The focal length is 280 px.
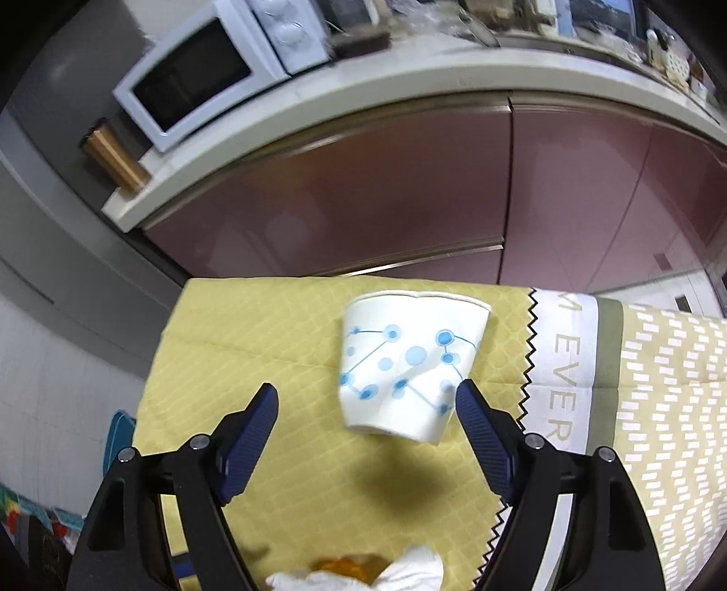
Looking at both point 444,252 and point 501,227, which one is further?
point 444,252

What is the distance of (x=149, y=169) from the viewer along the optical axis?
1.236 feet

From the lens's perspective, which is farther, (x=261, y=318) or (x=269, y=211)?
(x=269, y=211)

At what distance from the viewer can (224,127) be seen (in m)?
0.34

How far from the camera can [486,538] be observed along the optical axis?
0.298ft

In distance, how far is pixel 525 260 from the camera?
22.89 inches

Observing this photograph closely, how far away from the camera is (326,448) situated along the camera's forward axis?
0.446 ft

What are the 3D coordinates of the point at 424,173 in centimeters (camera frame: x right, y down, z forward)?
(9.6, -22.8, 40.7)

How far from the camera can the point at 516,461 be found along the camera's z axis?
0.06m

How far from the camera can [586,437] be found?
97 mm

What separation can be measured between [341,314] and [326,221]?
37.1 centimetres

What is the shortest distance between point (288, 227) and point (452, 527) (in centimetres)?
52.0

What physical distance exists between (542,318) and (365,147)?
1.184 ft

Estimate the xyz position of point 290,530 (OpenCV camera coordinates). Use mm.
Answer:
(-42, 120, 116)

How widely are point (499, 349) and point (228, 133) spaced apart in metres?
0.45

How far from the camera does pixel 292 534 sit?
115mm

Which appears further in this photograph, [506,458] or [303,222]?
[303,222]

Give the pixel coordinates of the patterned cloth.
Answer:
[659, 409]
